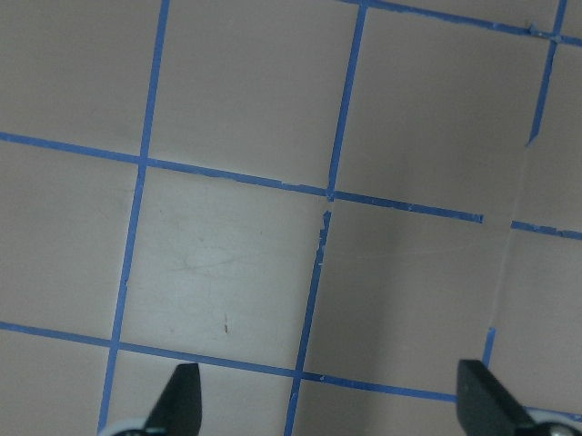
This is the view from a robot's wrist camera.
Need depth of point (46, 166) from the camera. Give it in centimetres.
52.7 centimetres.
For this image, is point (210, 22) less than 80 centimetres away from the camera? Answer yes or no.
Yes.
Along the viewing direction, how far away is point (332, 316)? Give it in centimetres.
54.5 centimetres.
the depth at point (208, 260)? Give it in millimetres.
538 millimetres.
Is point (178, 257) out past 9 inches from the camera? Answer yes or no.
Yes.
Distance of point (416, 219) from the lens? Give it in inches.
21.2 inches.
